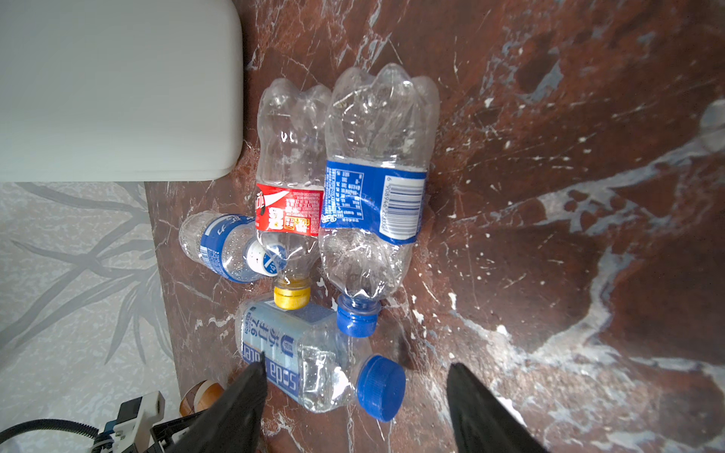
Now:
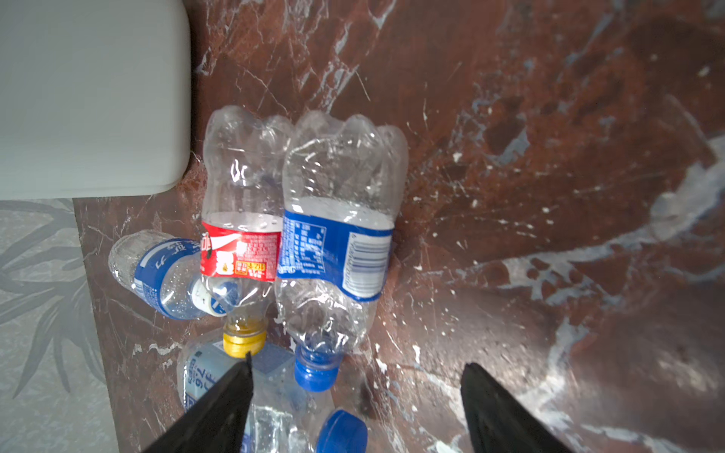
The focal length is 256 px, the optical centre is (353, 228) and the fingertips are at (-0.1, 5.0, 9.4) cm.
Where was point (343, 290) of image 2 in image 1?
[380, 234]
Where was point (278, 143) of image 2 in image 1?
[319, 117]
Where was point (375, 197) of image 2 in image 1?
[409, 142]
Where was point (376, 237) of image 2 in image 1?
[410, 179]
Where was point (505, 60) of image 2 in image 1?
out of view
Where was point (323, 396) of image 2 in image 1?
[362, 343]
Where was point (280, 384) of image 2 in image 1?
[324, 330]
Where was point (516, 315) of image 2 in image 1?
[554, 250]
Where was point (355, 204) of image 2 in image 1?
[390, 149]
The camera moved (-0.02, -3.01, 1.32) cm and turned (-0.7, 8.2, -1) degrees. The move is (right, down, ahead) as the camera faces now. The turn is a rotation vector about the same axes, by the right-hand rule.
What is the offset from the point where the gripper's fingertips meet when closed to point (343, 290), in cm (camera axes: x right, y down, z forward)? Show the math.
In image 1: (380, 234)
Lens distortion: small
Corrected for the turn = (380, 234) rotated by (0.7, -8.2, 1) degrees = (343, 231)
Disparity in y = 231 - 290 = -59 px
Pixels from centre = 231 - 228 = 3 px
Depth = (focal length * move down - pixels from centre * move ahead) / disparity = (256 * (-3.01) - 3 * 1.32) / (-59) = (-770.56 - 3.96) / (-59) = -774.52 / (-59) = 13.1 cm
Right of the camera ~ -0.5 cm
Down from the camera ~ 2.9 cm
From the fingertips = (right, down, depth) - fingertips = (-0.5, 2.9, 13.1) - (-0.1, 5.0, 9.4) = (-0.4, -2.1, 3.7) cm
Is that point where the fingertips would close? no
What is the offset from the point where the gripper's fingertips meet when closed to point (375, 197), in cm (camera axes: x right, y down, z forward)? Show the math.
In image 1: (409, 142)
Lens distortion: small
Corrected for the turn = (409, 142) rotated by (0.7, -8.2, 1) degrees = (373, 141)
Disparity in y = 141 - 197 = -56 px
Pixels from centre = 141 - 228 = -87 px
Depth = (focal length * move down - pixels from centre * move ahead) / disparity = (256 * (-3.01) - (-87) * 1.32) / (-56) = (-770.56 - (-114.84)) / (-56) = -655.72 / (-56) = 11.7 cm
Right of the camera = (x - centre x) * depth / focal length = (375 - 353) * 11.7 / 256 = 1.0 cm
Down from the camera = (y - centre y) * depth / focal length = (197 - 228) * 11.7 / 256 = -1.4 cm
From the fingertips = (right, down, depth) - fingertips = (1.0, -1.4, 11.7) - (-0.1, 5.0, 9.4) = (1.1, -6.4, 2.3) cm
Is that point where the fingertips would close? no
